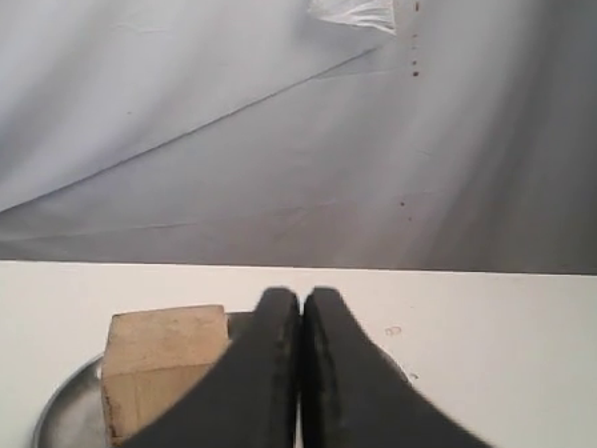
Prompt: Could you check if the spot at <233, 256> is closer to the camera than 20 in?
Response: no

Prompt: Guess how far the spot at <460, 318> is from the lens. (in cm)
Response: 61.9 cm

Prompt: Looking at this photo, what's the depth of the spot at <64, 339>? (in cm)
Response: 59.0 cm

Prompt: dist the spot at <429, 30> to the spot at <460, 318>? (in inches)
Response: 26.5 in

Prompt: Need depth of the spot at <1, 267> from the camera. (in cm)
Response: 72.9 cm

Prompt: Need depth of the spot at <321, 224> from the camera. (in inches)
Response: 49.4 in

